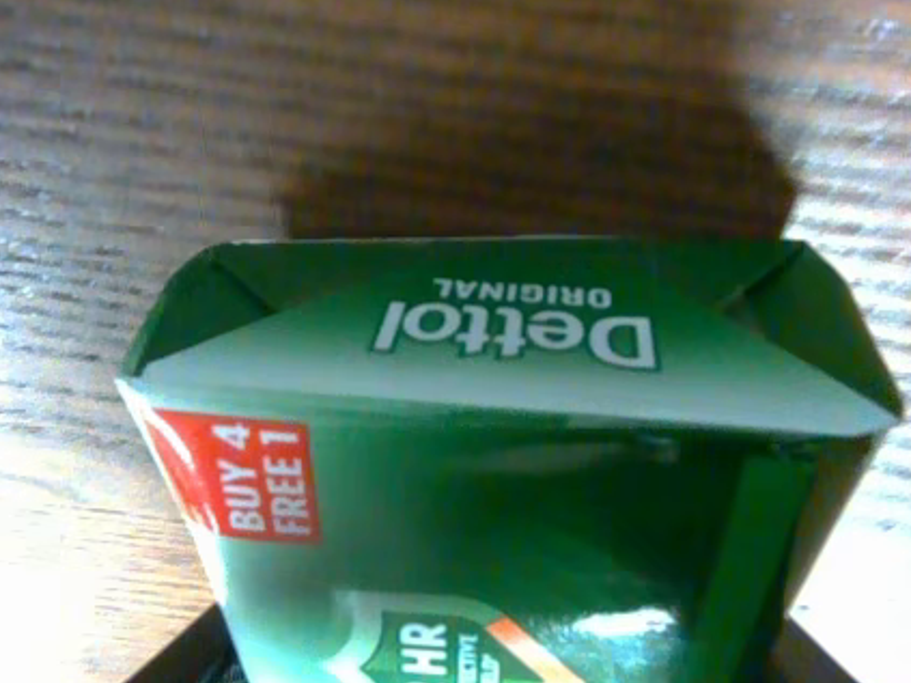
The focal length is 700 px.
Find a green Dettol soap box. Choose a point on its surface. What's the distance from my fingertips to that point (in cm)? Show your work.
Where the fingertips would meet: at (466, 592), depth ≈ 9.5 cm
Green Dettol soap box: at (509, 442), depth ≈ 4.9 cm
Ahead = object depth - fingertip depth = 4.9 - 9.5 = -4.6 cm
Right of the fingertips ≈ 0.3 cm
Down from the fingertips ≈ -2.7 cm
Total distance = sqrt(ahead^2 + right^2 + down^2) = sqrt((-4.6)^2 + 0.3^2 + (-2.7)^2) = 5.3 cm
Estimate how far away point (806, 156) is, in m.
0.06
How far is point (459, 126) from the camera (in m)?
0.06
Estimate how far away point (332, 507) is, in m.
0.05
